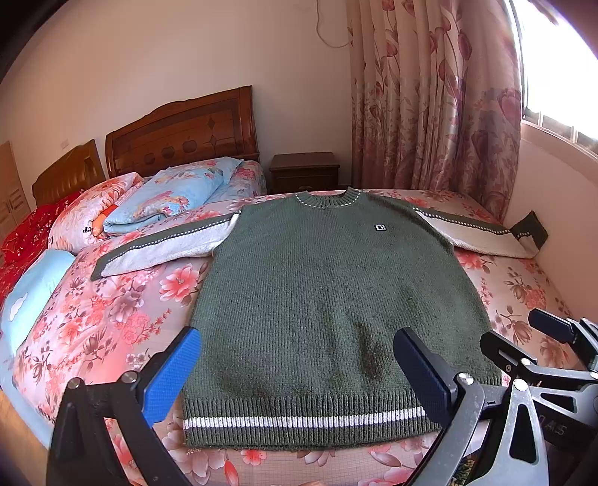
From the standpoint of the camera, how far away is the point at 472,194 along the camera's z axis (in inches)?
21.56

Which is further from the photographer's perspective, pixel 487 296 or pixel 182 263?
pixel 182 263

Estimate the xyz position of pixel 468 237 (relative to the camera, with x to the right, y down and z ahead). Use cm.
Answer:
(35.3, -4.8, 37.5)

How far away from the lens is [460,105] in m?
0.40

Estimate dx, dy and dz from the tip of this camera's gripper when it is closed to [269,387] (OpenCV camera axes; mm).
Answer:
(-28, 95, 76)

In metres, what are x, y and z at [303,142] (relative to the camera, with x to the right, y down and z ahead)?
(0.052, -0.937, 1.654)

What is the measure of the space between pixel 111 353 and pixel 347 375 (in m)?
0.33

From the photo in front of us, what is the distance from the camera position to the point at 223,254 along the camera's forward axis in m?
0.37

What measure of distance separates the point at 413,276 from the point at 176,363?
0.32 meters

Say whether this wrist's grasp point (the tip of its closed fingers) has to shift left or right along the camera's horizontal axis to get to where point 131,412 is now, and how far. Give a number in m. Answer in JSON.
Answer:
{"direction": "left", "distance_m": 0.052}

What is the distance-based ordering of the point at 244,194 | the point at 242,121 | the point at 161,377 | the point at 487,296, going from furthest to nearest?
1. the point at 242,121
2. the point at 244,194
3. the point at 487,296
4. the point at 161,377

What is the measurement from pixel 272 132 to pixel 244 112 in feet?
0.94

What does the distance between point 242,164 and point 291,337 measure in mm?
1533

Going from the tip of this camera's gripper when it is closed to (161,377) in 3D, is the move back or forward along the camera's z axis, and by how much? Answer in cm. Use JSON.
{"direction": "back", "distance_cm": 6.2}

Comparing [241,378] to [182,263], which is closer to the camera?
[241,378]

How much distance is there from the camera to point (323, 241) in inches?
15.53

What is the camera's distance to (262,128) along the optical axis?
157.7 cm

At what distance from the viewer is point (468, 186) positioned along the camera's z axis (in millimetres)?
551

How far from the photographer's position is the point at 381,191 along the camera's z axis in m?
0.57

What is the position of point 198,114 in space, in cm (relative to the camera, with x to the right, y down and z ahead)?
(-75.6, -112.1, 138.3)

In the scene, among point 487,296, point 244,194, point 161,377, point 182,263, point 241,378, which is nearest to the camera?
point 161,377

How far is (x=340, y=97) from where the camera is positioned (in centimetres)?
139.6

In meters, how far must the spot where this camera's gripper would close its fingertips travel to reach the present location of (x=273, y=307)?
0.17

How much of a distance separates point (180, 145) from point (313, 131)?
106.1 cm

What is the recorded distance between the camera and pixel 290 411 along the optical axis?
0.19 m

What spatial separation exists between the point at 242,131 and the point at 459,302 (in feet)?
5.65

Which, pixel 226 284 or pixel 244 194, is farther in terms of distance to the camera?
pixel 244 194
